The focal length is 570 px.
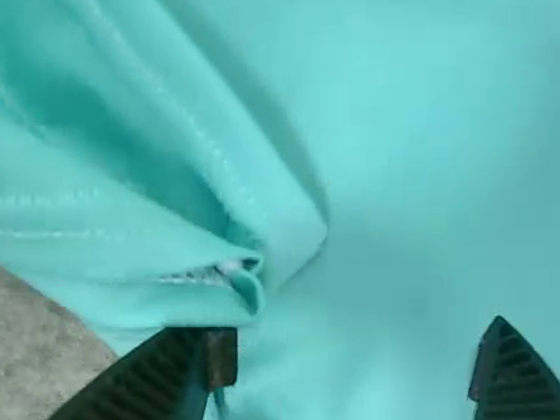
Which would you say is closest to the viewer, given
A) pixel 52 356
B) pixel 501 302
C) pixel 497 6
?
pixel 497 6

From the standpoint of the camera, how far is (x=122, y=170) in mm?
118

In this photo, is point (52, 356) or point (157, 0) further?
point (52, 356)

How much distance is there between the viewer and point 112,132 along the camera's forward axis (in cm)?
11.6

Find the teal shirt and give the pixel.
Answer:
(431, 113)

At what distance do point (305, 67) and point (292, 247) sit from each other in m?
0.038

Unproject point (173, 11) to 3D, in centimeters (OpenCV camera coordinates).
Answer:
(-2.0, -3.7, 10.9)

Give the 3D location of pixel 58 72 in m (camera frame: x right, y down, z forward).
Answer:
(-0.044, -0.027, 0.113)

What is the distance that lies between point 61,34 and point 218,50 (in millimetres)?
30

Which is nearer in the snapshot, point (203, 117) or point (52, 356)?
point (203, 117)

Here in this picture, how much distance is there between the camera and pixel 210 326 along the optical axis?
12.0 centimetres

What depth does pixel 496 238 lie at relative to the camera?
0.411ft

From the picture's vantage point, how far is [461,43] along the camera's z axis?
110mm

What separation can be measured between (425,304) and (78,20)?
0.314 feet

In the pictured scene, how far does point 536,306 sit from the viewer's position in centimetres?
13.1

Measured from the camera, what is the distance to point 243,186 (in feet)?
0.389

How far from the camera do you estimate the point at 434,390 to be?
0.142 metres
